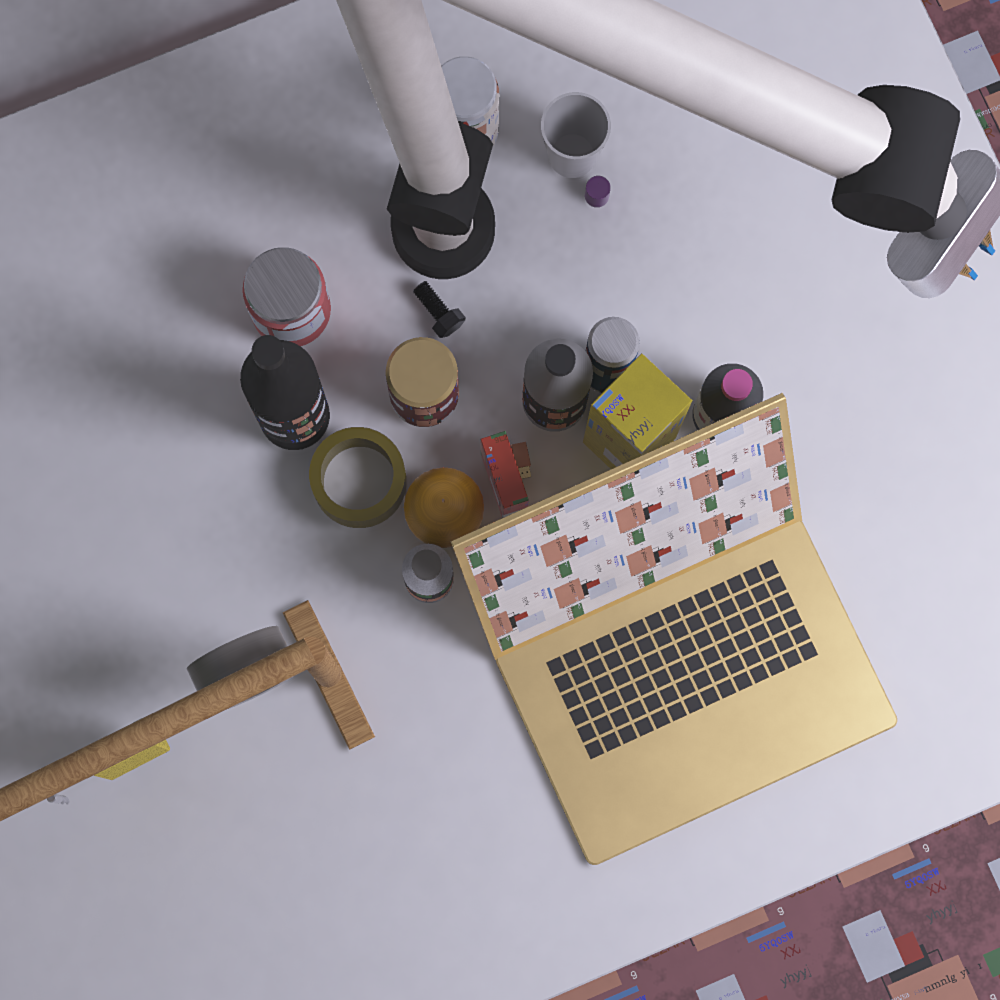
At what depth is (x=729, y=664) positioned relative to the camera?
2.344 m

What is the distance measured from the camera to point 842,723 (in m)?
2.335

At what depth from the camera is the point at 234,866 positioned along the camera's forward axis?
91.29 inches

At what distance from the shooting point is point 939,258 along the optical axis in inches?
76.35

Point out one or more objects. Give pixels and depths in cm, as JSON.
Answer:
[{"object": "can", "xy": [422, 381], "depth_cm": 229.2}]

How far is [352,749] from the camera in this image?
2339 mm

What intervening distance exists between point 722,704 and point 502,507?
1.014 feet

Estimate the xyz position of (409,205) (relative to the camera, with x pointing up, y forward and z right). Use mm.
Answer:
(290, 2206, -89)

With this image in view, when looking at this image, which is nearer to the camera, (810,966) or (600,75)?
(600,75)

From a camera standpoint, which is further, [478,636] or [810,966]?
[810,966]

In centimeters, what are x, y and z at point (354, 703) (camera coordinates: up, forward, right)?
(-21.2, 233.5, -15.2)

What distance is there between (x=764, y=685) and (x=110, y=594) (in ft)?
2.277

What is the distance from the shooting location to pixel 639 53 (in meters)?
1.711

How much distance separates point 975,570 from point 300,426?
2.390ft

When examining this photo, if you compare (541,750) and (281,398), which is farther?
(541,750)

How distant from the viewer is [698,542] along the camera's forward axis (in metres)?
2.325

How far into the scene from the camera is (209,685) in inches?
82.37

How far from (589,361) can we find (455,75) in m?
0.332
